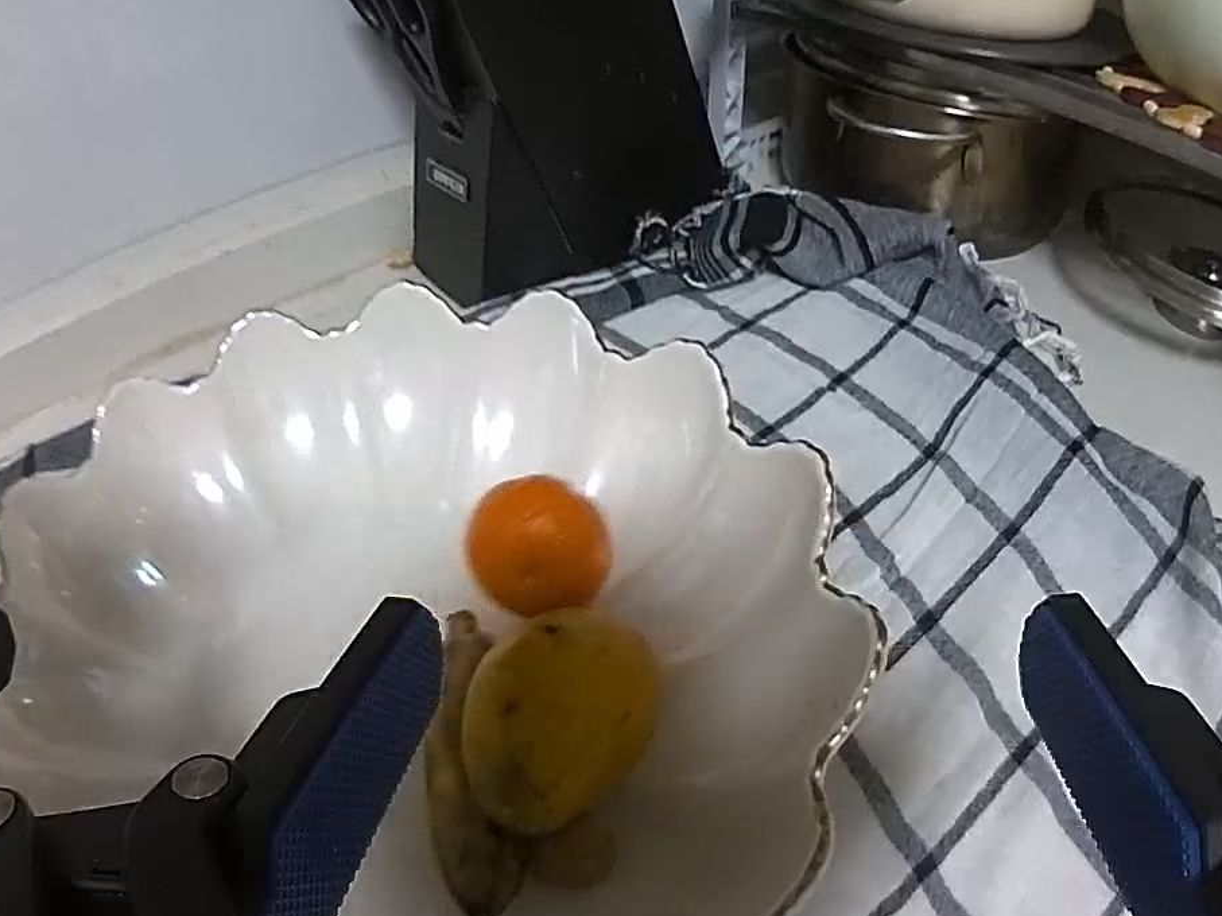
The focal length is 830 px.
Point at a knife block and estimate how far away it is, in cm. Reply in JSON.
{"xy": [571, 55], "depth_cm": 36.1}
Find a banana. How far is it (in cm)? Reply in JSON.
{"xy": [477, 850], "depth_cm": 17.8}
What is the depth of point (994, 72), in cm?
39.5
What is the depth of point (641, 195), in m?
0.43
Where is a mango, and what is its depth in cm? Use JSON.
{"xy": [561, 722], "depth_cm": 18.8}
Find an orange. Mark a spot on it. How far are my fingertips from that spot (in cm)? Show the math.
Where the fingertips would meet: at (737, 603), depth ≈ 12.9 cm
Orange: at (540, 543), depth ≈ 25.4 cm
Ahead = object depth - fingertip depth = 25.4 - 12.9 = 12.5 cm
Right of the fingertips ≈ -6.1 cm
Down from the fingertips ≈ 1.7 cm
Distance = sqrt(ahead^2 + right^2 + down^2) = sqrt(12.5^2 + (-6.1)^2 + 1.7^2) = 14.0 cm
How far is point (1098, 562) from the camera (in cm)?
29.3
